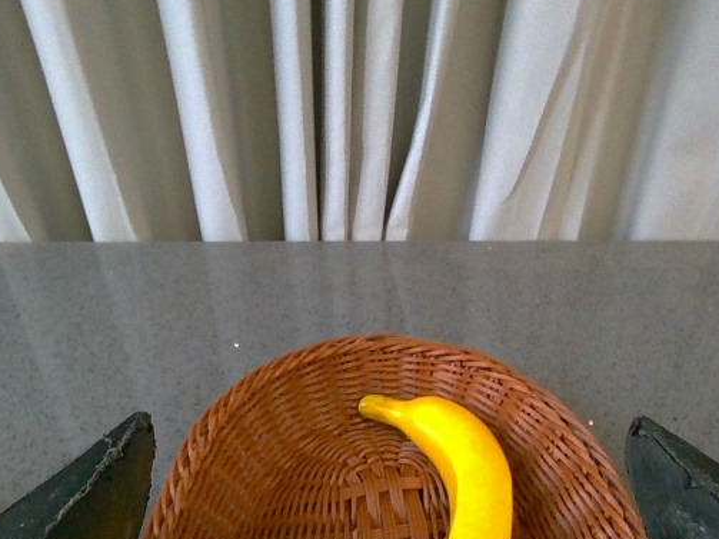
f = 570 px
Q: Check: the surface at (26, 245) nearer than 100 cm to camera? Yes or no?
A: yes
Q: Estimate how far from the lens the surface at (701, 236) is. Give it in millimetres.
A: about 660 mm
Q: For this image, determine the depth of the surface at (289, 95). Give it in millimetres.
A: about 584 mm
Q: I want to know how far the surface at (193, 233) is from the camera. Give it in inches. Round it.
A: about 28 in
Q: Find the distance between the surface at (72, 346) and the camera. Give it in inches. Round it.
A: about 20 in
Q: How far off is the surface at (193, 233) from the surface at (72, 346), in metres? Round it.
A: about 0.25 m
